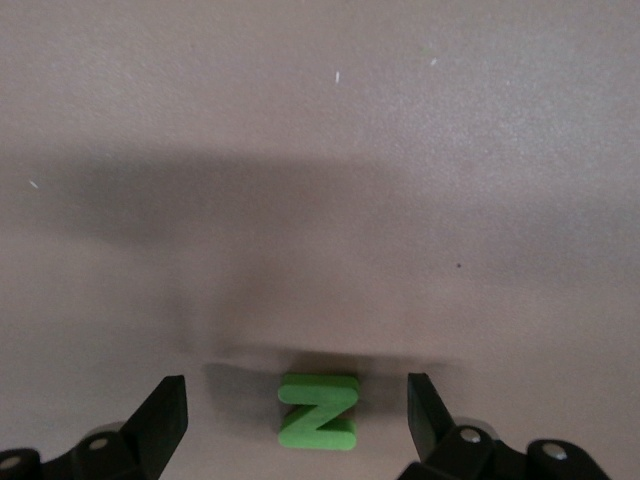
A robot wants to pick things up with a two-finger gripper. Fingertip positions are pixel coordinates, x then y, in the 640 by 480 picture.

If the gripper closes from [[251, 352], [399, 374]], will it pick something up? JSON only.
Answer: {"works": false, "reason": "slips"}

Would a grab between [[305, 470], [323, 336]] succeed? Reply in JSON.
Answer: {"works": true}

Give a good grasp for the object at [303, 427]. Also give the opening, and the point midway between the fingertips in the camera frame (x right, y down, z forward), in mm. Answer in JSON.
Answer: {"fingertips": [[253, 403], [383, 412]], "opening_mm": 53, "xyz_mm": [-2, 68, 158]}

